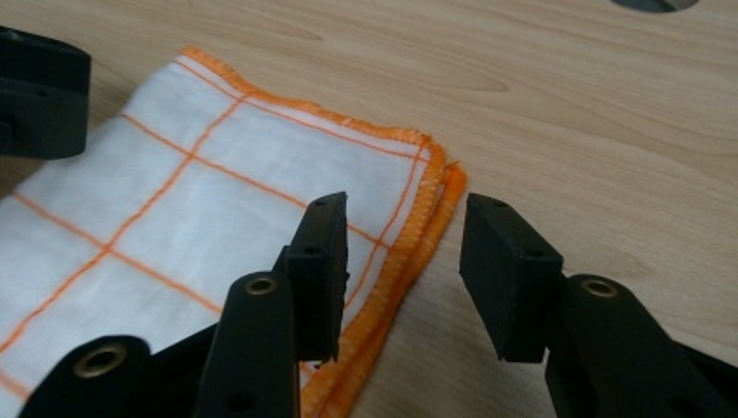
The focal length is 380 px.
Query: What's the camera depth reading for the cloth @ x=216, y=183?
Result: Roughly 145 mm.
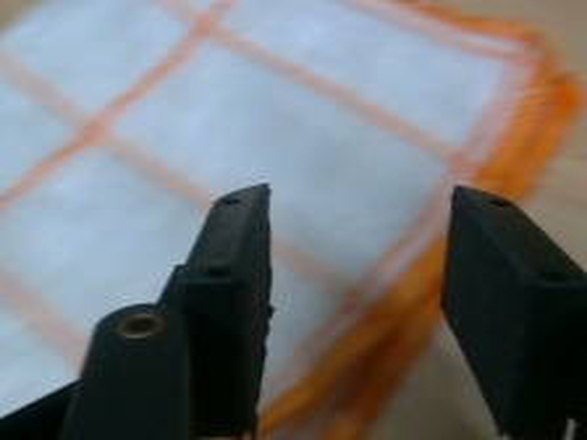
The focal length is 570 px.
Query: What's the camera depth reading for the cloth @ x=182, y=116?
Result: Roughly 166 mm.
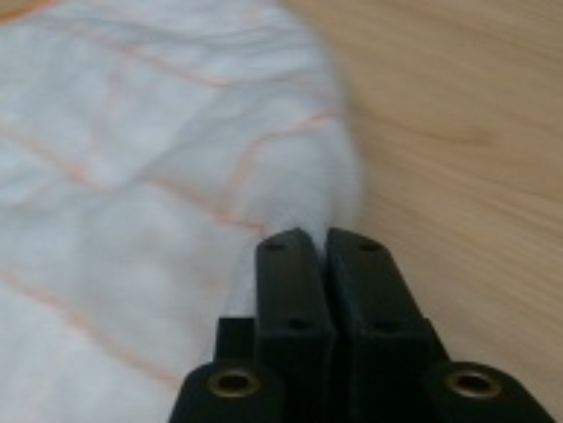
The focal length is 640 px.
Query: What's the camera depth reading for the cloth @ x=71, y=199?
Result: Roughly 199 mm.
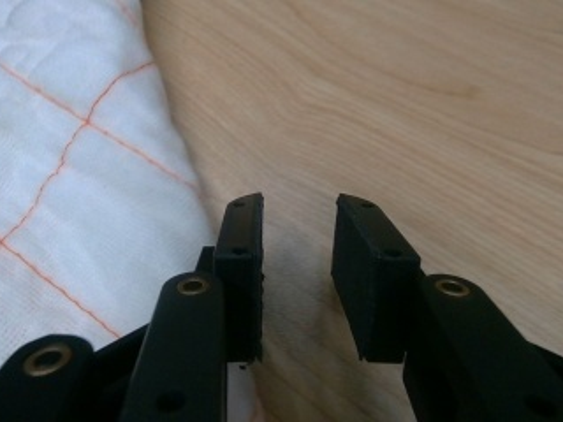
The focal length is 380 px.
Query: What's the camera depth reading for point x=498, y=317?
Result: Roughly 63 mm.
